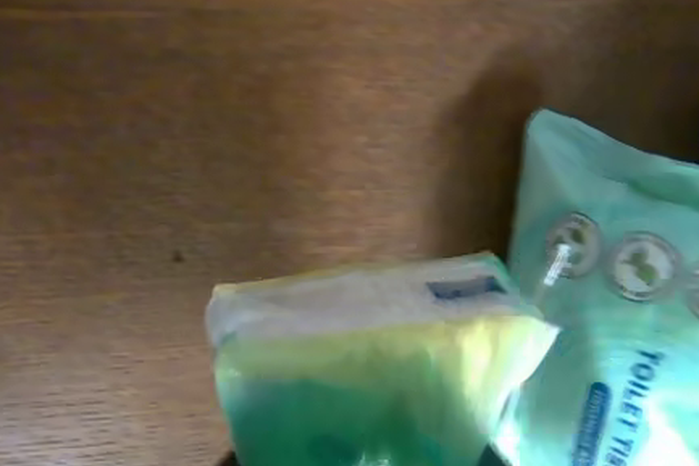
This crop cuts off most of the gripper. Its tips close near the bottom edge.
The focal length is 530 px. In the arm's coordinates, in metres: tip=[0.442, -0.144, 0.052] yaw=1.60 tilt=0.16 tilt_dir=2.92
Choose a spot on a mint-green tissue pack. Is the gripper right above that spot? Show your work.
Mint-green tissue pack: at (656, 371)
Going straight down, the gripper lands at: (361, 445)
Error right in the picture ≈ 0.060 m
Error up in the picture ≈ 0.008 m
Picture right, in the arm's axes = (cos(yaw), sin(yaw)) = (cos(1.60), sin(1.60)) = (-0.029, 1.000)
Picture up, in the arm's axes = (-sin(yaw), cos(yaw)) = (-1.000, -0.029)
Move = error right × picture right + error up × picture up = 0.060 × (-0.029, 1.000) + 0.008 × (-1.000, -0.029) = (-0.010, 0.060) m
Goal = tip + move = (0.442, -0.144) + (-0.010, 0.060) = (0.432, -0.084) m
Distance to move = √((-0.010)² + 0.060²) = 0.061 m
Lined up (within 0.02 m)? 0.061 ≥ 0.02, so no
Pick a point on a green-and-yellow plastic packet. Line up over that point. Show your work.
Green-and-yellow plastic packet: at (365, 391)
Going straight down, the gripper lands at: (361, 445)
Error right in the picture ≈ 0.000 m
Error up in the picture ≈ 0.025 m
Picture right, in the arm's axes = (cos(yaw), sin(yaw)) = (cos(1.60), sin(1.60)) = (-0.029, 1.000)
Picture up, in the arm's axes = (-sin(yaw), cos(yaw)) = (-1.000, -0.029)
Move = error right × picture right + error up × picture up = 0.000 × (-0.029, 1.000) + 0.025 × (-1.000, -0.029) = (-0.025, -0.001) m
Goal = tip + move = (0.442, -0.144) + (-0.025, -0.001) = (0.417, -0.145) m
Distance to move = √((-0.025)² + (-0.001)²) = 0.025 m
Already lined up (within 0.02 m)? 0.025 ≥ 0.02, so no
